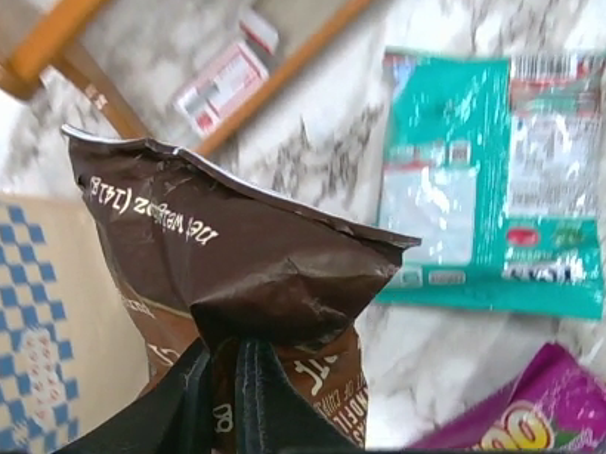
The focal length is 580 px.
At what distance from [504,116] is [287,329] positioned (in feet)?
0.884

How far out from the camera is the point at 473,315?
0.383 metres

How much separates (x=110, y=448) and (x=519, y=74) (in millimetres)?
350

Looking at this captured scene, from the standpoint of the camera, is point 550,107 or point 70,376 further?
point 550,107

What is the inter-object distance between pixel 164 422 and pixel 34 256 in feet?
0.885

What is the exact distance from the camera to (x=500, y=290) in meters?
0.357

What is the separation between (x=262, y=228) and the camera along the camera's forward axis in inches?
5.40

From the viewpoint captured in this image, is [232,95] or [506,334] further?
[232,95]

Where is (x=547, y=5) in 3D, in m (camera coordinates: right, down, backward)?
(0.155, -0.140, -0.395)

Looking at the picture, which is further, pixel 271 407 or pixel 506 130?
pixel 506 130

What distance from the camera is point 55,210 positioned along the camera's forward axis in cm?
35.7

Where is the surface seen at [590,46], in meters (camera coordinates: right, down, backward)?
(0.178, -0.111, -0.385)

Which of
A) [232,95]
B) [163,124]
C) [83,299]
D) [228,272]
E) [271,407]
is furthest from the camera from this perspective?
[163,124]

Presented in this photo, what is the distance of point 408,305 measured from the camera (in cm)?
39.4

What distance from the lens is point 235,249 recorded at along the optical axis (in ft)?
0.441

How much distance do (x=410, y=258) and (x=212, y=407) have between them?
0.289 meters

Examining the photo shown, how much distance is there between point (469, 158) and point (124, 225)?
0.270 meters

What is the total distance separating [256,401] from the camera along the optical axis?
0.095 metres

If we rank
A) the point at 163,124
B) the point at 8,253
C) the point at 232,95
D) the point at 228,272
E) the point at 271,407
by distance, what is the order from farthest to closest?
the point at 163,124 > the point at 232,95 > the point at 8,253 > the point at 228,272 > the point at 271,407

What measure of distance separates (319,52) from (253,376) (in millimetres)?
354

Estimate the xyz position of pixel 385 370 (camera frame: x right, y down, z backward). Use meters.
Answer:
(0.055, 0.098, -0.392)

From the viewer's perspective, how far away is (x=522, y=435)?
1.032 ft

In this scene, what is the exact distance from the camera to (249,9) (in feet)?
1.393
